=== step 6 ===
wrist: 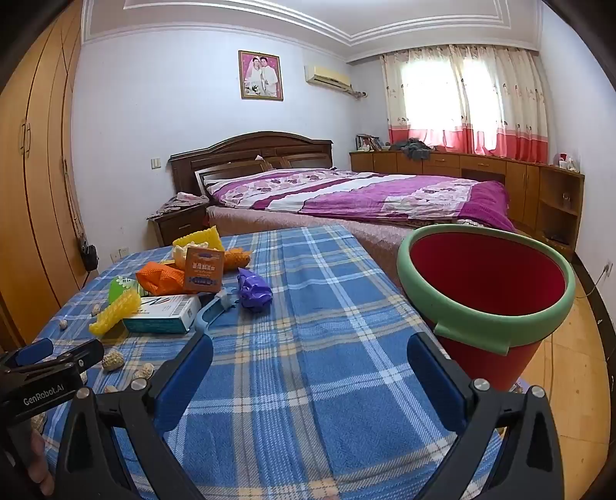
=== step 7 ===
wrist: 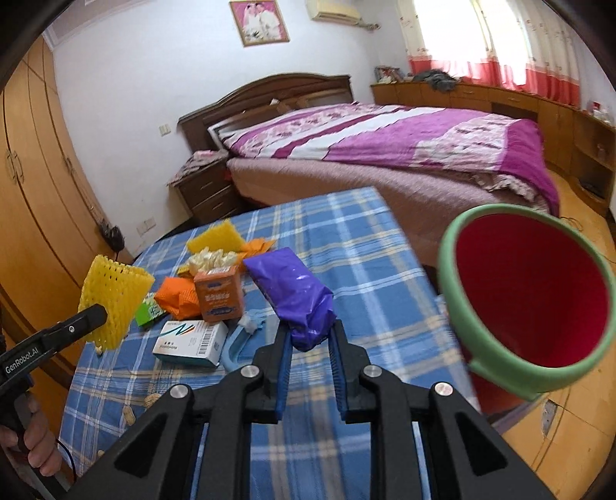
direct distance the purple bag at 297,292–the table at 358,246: 0.196 metres
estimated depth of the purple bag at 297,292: 0.126 metres
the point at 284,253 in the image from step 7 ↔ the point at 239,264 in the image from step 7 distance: 0.165 metres
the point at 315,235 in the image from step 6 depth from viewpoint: 0.456 metres
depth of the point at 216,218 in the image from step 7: 1.723 metres
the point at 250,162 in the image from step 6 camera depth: 2.152 metres
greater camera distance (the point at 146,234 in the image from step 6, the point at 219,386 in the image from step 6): The point at 146,234 in the image from step 6
